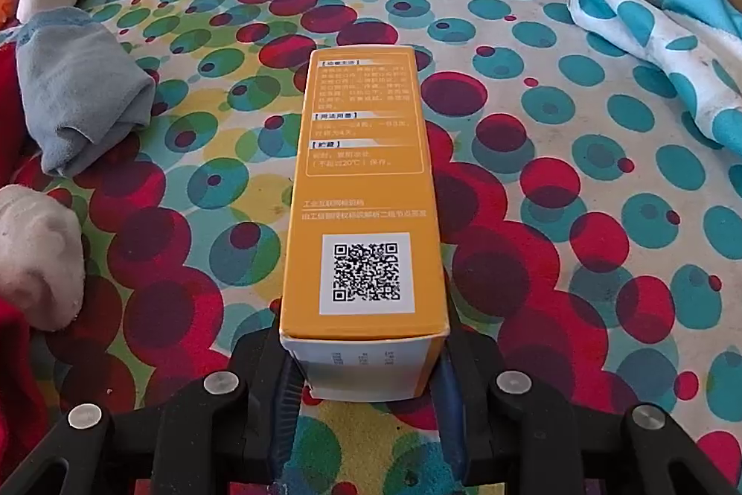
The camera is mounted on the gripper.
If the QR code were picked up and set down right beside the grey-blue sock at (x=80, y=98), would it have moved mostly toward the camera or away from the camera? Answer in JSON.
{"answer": "away from the camera"}
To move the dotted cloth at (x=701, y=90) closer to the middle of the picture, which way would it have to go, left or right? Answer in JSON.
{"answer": "left"}
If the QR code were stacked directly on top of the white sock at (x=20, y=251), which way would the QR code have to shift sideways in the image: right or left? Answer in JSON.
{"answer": "left"}
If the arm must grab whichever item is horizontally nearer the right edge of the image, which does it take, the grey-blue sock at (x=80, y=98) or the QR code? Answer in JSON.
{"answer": "the QR code"}
